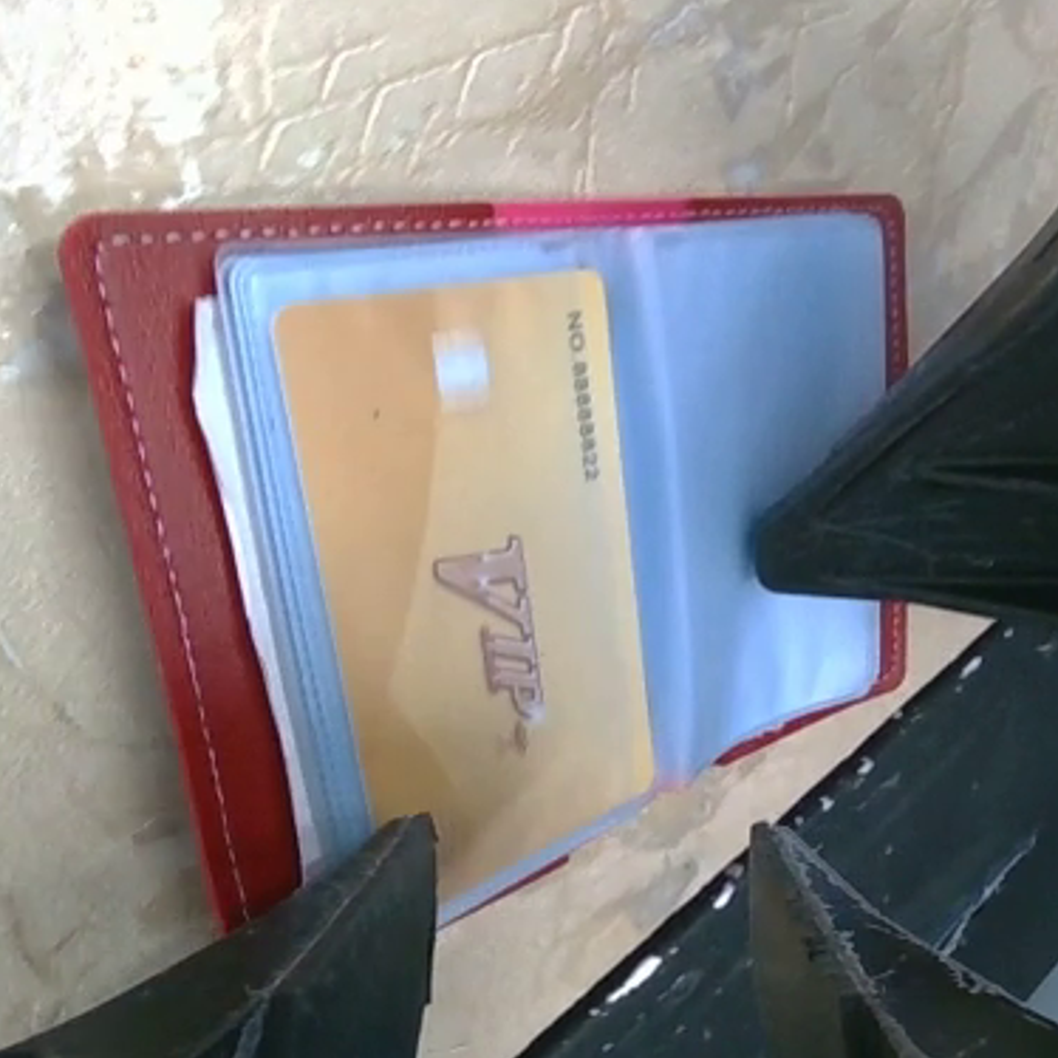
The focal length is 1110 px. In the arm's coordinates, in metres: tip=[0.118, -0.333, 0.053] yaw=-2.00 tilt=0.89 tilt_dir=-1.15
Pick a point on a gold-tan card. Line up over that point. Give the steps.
Gold-tan card: pixel (451, 408)
Spot straight below the gripper: (475, 793)
Error right in the picture ≈ -0.003 m
Error up in the picture ≈ 0.057 m
Picture right, in the arm's axes = (cos(yaw), sin(yaw)) = (cos(-2.00), sin(-2.00)) = (-0.416, -0.909)
Picture up, in the arm's axes = (-sin(yaw), cos(yaw)) = (0.909, -0.416)
Move = error right * picture right + error up * picture up = -0.003 * (-0.416, -0.909) + 0.057 * (0.909, -0.416) = (0.053, -0.021) m
Target = tip + move = (0.118, -0.333) + (0.053, -0.021) = (0.171, -0.354) m
Distance to move = sqrt(0.053^2 + (-0.021)^2) = 0.057 m
Lined up to begin with (within 0.02 m)? 0.057 >= 0.02, so no
